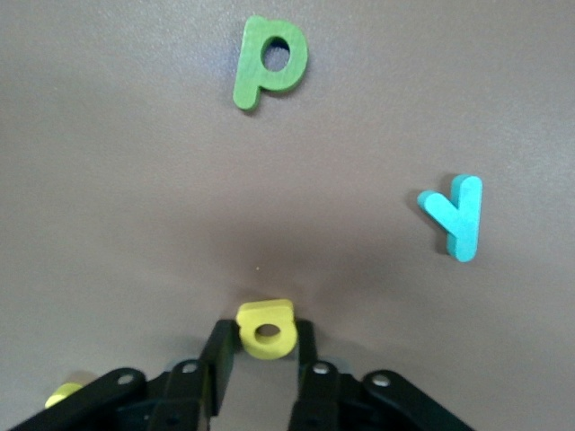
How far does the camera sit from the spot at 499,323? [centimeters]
15.6cm
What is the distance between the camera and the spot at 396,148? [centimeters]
14.0cm
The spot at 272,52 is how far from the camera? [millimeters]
131mm
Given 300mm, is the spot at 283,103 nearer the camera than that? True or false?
true
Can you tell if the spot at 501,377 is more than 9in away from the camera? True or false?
false
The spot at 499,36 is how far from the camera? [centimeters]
13.1cm
